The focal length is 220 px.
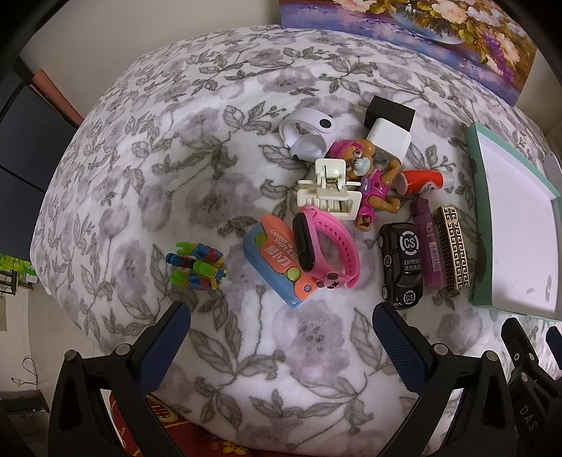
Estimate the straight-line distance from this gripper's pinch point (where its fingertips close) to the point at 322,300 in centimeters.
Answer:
5.3

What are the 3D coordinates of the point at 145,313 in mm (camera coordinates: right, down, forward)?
(-140, 74, 183)

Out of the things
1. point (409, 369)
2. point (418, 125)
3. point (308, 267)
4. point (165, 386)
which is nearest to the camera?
point (409, 369)

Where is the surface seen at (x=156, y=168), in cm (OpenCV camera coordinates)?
(-15.3, -9.1, 22.5)

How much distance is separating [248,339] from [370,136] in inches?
8.37

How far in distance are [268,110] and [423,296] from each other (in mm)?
258

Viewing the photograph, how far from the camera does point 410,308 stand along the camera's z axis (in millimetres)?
156

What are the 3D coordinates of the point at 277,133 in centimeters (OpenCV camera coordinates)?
(-0.3, -11.7, 21.4)

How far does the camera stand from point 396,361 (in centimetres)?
7.3

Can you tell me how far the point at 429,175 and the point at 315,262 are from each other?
0.14 m

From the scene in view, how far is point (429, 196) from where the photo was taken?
0.18m

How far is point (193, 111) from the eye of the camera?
23.8 centimetres

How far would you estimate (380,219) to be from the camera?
17.8 centimetres

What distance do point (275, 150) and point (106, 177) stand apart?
0.864 ft

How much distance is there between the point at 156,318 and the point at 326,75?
36.5cm

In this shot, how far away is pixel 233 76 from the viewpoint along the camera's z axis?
25.6 cm

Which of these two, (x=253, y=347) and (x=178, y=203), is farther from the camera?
(x=178, y=203)

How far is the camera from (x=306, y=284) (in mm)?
152

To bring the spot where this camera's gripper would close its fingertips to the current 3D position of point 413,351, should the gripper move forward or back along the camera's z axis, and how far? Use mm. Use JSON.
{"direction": "back", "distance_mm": 68}

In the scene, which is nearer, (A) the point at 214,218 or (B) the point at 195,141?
(A) the point at 214,218

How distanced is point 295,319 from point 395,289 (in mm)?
84

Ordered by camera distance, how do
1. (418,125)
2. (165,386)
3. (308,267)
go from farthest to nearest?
(418,125) > (165,386) > (308,267)

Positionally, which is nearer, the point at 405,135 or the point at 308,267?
the point at 308,267

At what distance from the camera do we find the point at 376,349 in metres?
0.15

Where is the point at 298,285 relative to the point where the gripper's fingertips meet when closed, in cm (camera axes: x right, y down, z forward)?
(1.3, -0.3, 2.3)

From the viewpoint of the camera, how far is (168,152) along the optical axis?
229 millimetres

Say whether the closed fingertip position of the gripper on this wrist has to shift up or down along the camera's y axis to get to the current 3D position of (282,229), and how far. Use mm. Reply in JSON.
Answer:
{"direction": "up", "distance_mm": 44}
